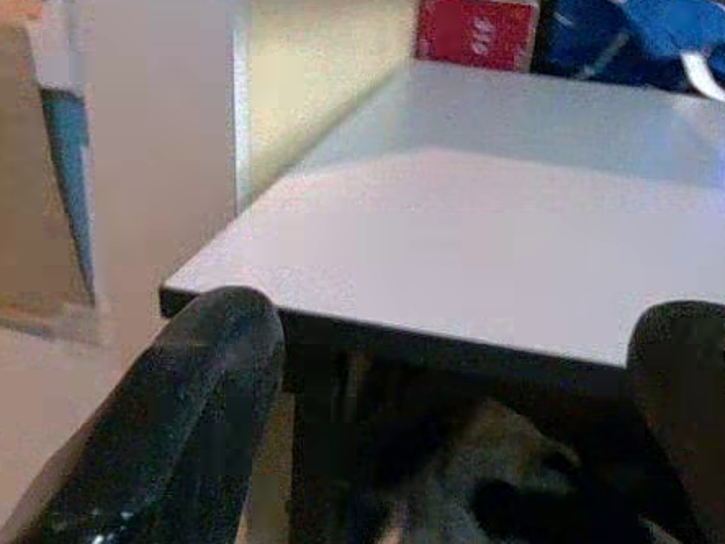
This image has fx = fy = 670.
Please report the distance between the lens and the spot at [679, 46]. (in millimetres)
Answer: 869 millimetres
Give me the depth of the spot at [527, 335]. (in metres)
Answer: 0.31 metres
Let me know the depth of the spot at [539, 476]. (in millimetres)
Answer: 787 millimetres
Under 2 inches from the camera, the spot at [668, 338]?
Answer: no
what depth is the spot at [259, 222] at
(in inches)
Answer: 15 inches
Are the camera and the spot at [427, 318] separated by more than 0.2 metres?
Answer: yes
